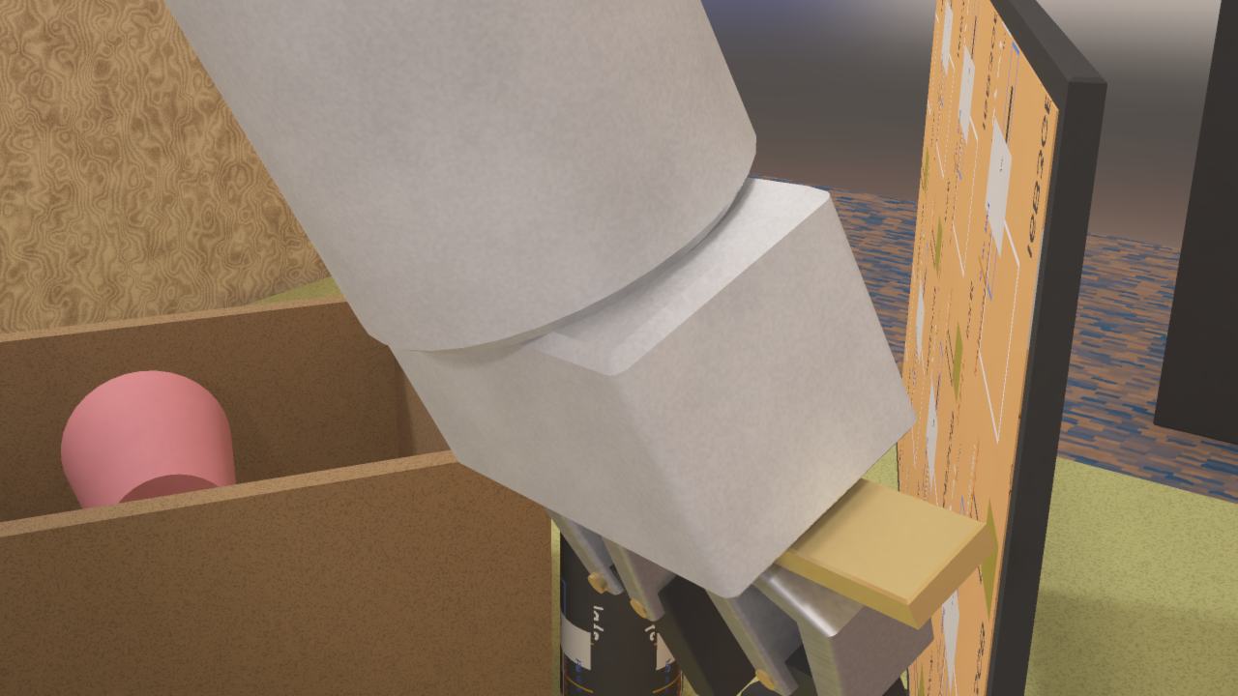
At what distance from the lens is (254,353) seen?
878 mm

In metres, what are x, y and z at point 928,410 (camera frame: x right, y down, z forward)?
(0.138, 0.028, 0.641)

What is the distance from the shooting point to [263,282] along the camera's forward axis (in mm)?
1419

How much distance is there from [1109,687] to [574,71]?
718 mm

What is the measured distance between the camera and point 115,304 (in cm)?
128.0

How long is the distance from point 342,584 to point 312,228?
0.490m

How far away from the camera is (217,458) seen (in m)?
0.727

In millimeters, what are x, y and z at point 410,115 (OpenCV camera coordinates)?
(-27, -30, 186)

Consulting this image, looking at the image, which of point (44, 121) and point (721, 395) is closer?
point (721, 395)

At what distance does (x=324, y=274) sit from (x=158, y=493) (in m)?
0.816

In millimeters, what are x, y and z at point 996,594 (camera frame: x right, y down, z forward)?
(95, 62, 361)

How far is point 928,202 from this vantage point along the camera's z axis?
2.422 feet

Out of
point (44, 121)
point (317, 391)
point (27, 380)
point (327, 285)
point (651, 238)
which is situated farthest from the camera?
point (327, 285)

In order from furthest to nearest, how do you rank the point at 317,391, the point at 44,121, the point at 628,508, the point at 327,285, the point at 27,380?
1. the point at 327,285
2. the point at 44,121
3. the point at 317,391
4. the point at 27,380
5. the point at 628,508

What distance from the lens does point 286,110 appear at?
19.2 centimetres

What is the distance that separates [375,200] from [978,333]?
293 mm

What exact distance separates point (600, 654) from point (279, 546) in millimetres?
177

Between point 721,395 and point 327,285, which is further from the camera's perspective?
point 327,285

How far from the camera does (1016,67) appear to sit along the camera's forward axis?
397 mm

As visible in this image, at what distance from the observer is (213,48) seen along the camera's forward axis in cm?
19.3

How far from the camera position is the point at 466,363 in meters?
0.238

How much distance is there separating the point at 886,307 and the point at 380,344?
334.1 cm
